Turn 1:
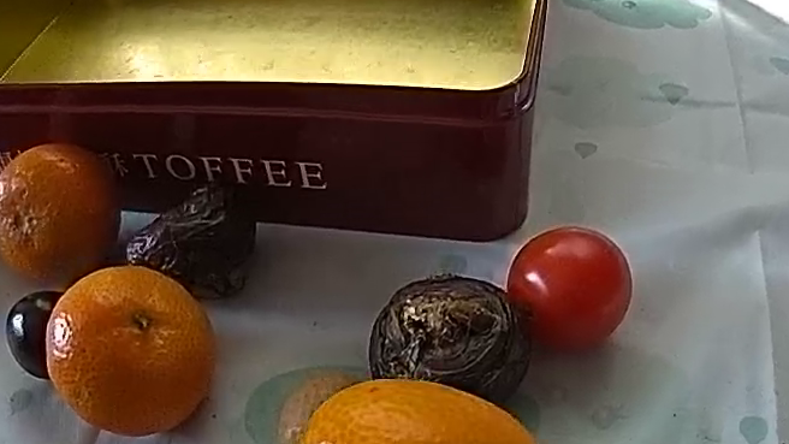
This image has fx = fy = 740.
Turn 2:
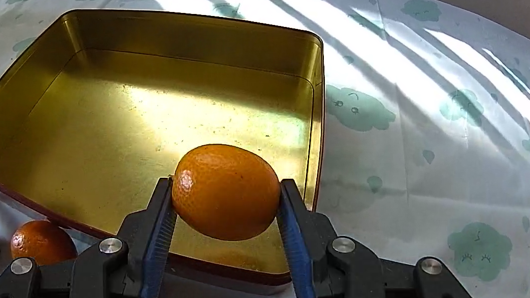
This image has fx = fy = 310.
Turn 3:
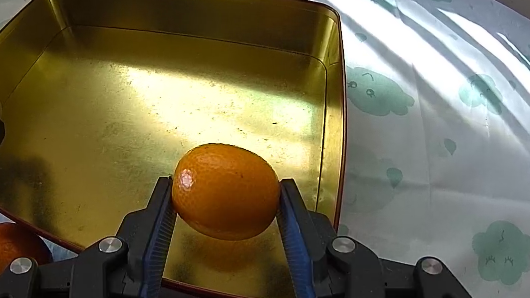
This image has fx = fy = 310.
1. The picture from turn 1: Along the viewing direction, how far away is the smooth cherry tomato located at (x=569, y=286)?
6.8 in
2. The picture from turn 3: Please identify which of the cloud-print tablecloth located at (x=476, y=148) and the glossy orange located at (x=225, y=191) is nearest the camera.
The glossy orange
